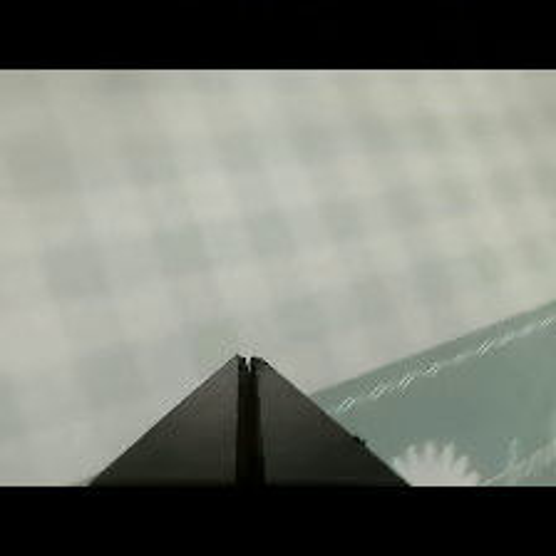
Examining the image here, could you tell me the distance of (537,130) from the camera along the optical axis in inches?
27.08

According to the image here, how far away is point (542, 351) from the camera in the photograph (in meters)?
0.614

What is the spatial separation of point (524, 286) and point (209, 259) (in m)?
0.365

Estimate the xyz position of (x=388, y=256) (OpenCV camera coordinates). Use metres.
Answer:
(0.117, -0.028, 0.541)

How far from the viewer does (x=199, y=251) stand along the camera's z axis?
0.448m

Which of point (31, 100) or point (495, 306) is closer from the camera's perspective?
point (31, 100)

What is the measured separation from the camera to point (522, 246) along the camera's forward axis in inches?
25.38

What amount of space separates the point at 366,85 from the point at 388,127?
4.5 cm

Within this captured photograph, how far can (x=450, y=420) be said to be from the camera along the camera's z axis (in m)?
0.527

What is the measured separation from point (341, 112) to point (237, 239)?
17.0cm

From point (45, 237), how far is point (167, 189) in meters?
0.099

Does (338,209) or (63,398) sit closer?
(63,398)

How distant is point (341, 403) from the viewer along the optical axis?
475 millimetres

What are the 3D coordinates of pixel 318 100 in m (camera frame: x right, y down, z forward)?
(0.053, -0.167, 0.532)

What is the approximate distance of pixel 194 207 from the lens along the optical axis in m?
0.457

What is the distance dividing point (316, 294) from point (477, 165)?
0.863 ft

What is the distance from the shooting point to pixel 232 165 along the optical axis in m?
0.486

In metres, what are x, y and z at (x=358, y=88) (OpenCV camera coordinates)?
(0.093, -0.188, 0.560)

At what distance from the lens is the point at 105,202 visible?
42.2 cm

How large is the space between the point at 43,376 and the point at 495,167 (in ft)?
1.656
